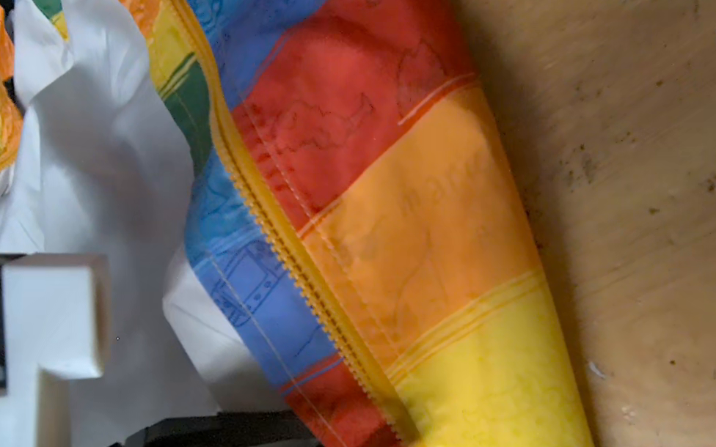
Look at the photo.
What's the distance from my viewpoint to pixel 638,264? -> About 14.9cm.
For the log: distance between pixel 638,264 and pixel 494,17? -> About 9.2cm.
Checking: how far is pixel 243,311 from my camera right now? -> About 16.9cm.
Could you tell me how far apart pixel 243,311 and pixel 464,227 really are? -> About 7.9cm.
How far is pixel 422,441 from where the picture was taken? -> About 17.0cm.
